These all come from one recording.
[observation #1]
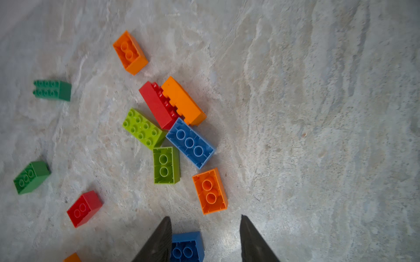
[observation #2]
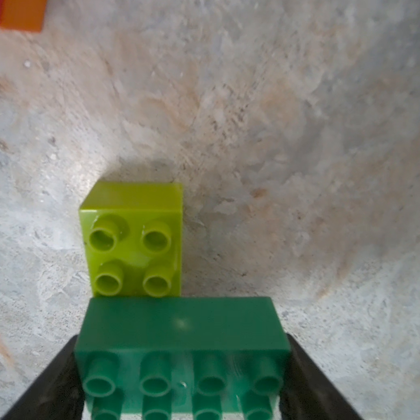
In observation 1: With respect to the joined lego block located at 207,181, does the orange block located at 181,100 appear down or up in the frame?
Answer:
up
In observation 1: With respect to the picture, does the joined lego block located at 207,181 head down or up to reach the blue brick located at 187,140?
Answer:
up
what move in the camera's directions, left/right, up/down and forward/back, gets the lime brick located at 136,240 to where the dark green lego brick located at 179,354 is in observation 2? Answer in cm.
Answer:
1 cm to the right / 3 cm down / 1 cm back
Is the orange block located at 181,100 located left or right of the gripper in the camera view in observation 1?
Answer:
left
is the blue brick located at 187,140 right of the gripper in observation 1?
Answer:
no
